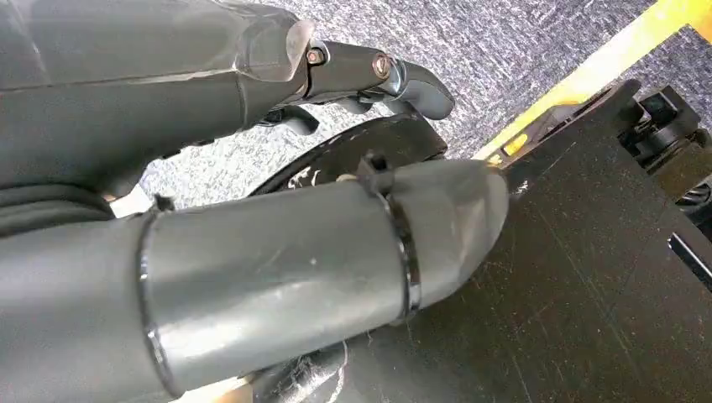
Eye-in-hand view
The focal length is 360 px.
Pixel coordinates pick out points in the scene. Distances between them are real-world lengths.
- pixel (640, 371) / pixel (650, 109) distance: 141 mm
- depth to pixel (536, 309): 91 mm
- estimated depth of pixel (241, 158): 874 mm
